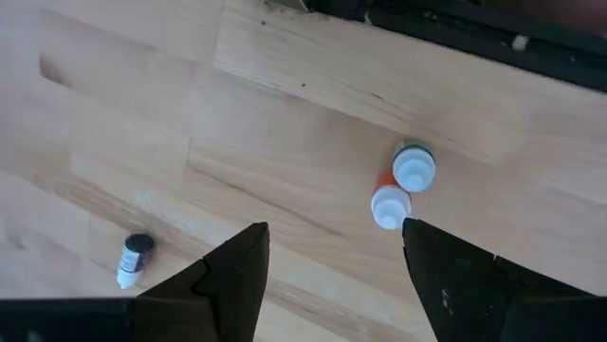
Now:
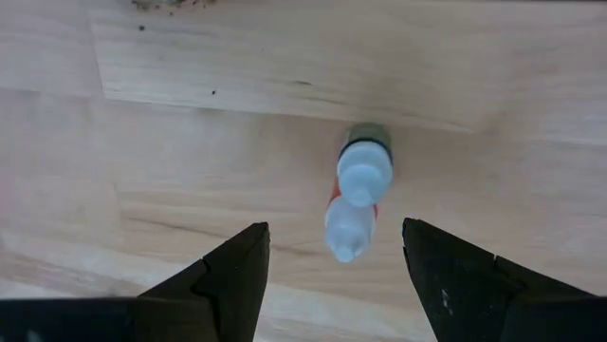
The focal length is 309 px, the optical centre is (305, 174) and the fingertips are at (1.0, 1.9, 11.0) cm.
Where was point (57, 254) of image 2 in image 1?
[115, 185]
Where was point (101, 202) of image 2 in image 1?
[173, 150]
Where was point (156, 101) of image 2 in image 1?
[253, 79]
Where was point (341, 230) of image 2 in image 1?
[391, 205]
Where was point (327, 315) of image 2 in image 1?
[336, 293]
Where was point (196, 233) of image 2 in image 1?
[246, 194]
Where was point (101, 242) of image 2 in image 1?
[158, 184]
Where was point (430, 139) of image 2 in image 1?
[460, 162]
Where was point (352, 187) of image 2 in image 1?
[407, 176]
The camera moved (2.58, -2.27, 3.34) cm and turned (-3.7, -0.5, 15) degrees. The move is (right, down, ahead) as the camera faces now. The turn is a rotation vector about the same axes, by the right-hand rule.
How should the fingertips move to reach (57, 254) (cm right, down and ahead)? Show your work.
Same point in image 1: (115, 185)
Lens distortion: small
Corrected for the turn = (115, 185) rotated by (3.7, 0.5, -15) degrees = (126, 213)
Disparity in x = 126 − 57 = 69 px
Pixels from centre = 126 − 305 = -179 px
Depth = (focal length × move right − pixels from centre × move ahead) ÷ disparity = (309 × 2.58 − (-179) × 3.34) ÷ 69 = (797.22 − (-597.86)) ÷ 69 = 1395.08 ÷ 69 = 20.2 cm
Right of the camera ≈ -16.5 cm
Down from the camera ≈ 5.3 cm
From the fingertips = (right, down, depth) − fingertips = (-16.5, 5.3, 20.2) − (1.0, 1.9, 11.0) = (-17.5, 3.4, 9.2) cm
Between the fingers? no
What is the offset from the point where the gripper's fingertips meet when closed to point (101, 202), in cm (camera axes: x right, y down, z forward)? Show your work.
Same point in image 1: (173, 150)
Lens distortion: small
Corrected for the turn = (173, 150) rotated by (3.7, 0.5, -15) degrees = (171, 165)
Disparity in x = 171 − 101 = 70 px
Pixels from centre = 171 − 305 = -134 px
Depth = (focal length × move right − pixels from centre × move ahead) ÷ disparity = (309 × 2.58 − (-134) × 3.34) ÷ 70 = (797.22 − (-447.56)) ÷ 70 = 1244.78 ÷ 70 = 17.8 cm
Right of the camera ≈ -12.0 cm
Down from the camera ≈ 1.7 cm
From the fingertips = (right, down, depth) − fingertips = (-12.0, 1.7, 17.8) − (1.0, 1.9, 11.0) = (-13.0, -0.2, 6.8) cm
Between the fingers? no
